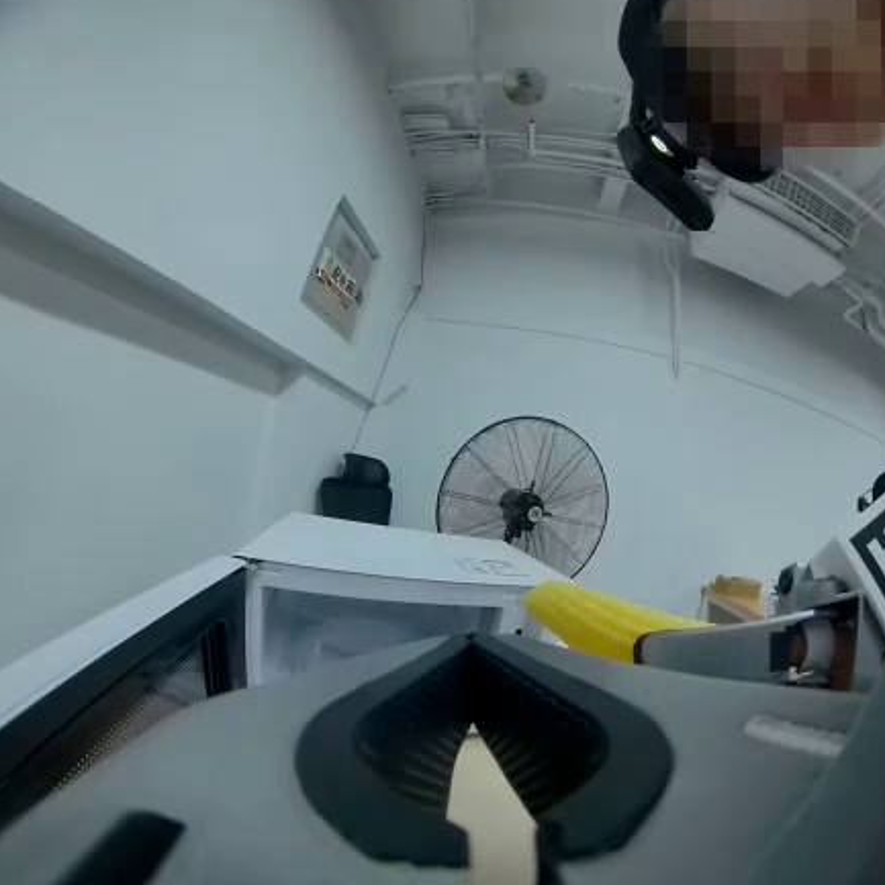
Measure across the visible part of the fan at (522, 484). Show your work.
Real size ≈ 68.2 cm
Opposite edges: (453, 461), (606, 514)
Apparent size = √((606 - 453)² + (514 - 461)²) = 162 px
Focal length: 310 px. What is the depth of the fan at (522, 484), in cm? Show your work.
Distance from the camera = focal length × real size / apparent size = 310 × 68.2 / 162 = 130.5 cm
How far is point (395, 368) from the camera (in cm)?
180.1
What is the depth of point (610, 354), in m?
1.663
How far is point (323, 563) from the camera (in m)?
0.311
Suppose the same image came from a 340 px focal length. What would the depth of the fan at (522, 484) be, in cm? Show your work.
Distance from the camera = focal length × real size / apparent size = 340 × 68.2 / 162 = 143.1 cm
